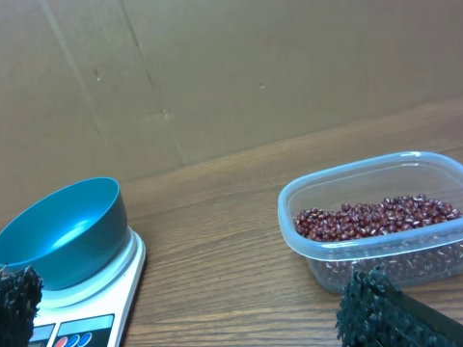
Looking at the image, the white scale seen at (83, 314) is positioned relative to the blue bowl seen at (66, 253) in this vertical direction: down.
For the white scale seen at (83, 314) to be centred across the width of the image, it must move to the right.
To align with the gripper, the blue bowl seen at (66, 253) must be shifted in the image frame to the right.
